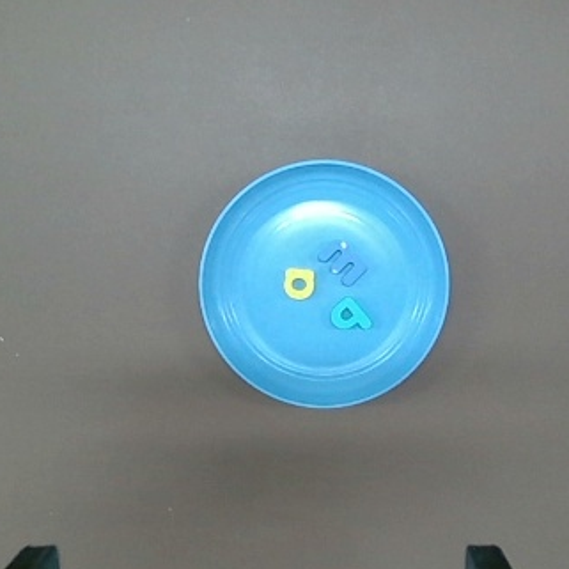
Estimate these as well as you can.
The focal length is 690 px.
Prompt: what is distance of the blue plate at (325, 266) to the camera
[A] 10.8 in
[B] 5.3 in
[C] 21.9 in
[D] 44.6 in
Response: C

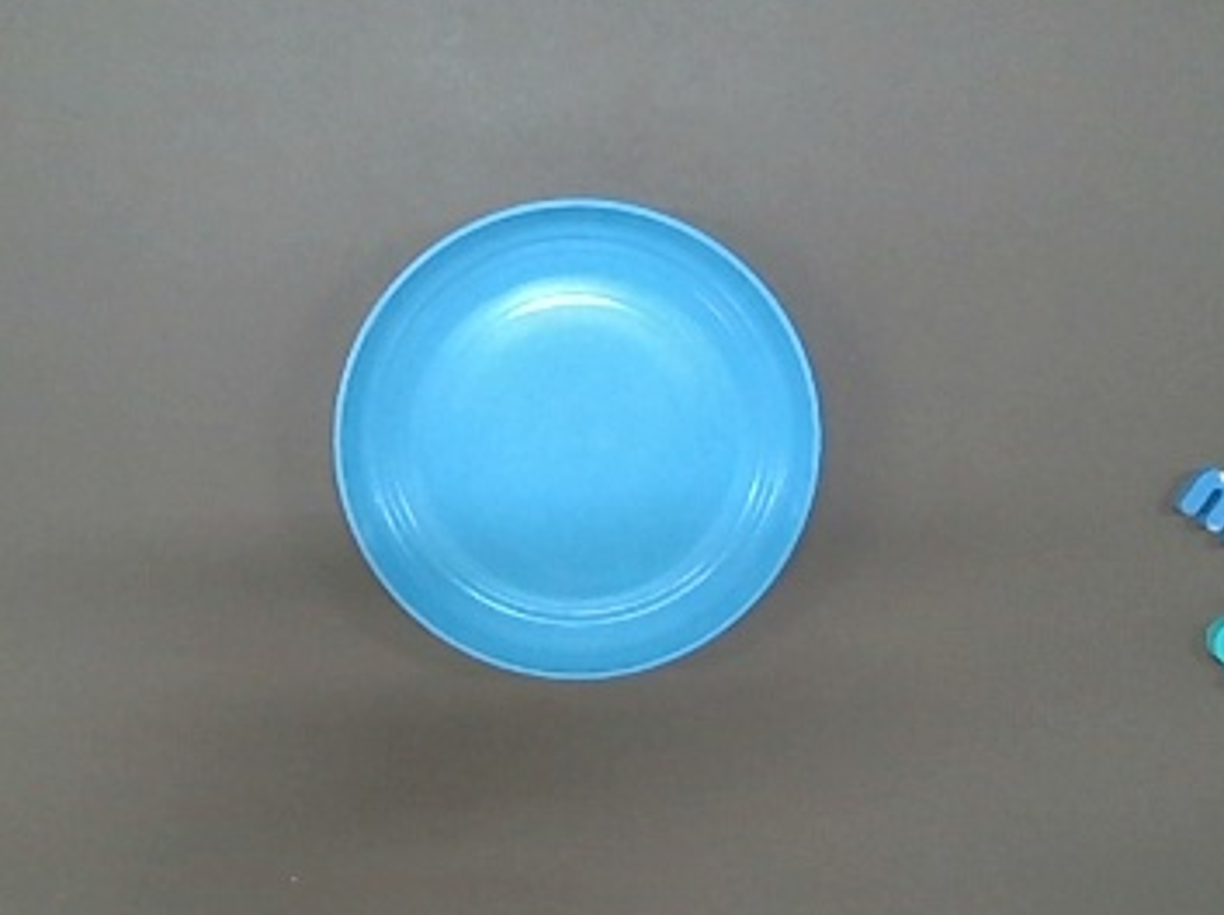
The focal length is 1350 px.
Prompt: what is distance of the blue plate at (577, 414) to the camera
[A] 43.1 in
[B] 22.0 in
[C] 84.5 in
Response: B

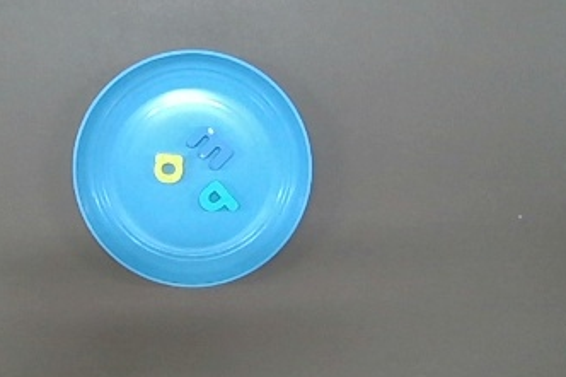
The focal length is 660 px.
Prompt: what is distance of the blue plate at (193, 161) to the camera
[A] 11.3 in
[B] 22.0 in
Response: B

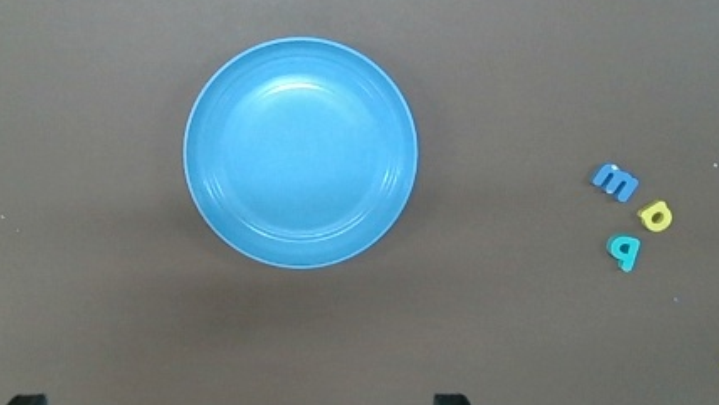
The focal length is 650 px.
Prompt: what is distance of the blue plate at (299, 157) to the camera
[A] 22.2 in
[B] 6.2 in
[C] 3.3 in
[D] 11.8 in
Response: A

